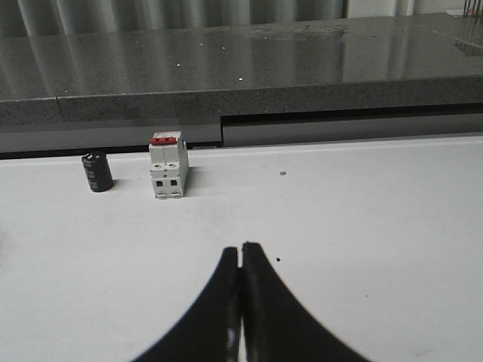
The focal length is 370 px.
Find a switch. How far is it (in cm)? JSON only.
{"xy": [168, 165], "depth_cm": 45.1}
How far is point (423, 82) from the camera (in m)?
0.52
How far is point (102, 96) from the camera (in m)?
0.53
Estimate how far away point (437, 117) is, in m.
0.56
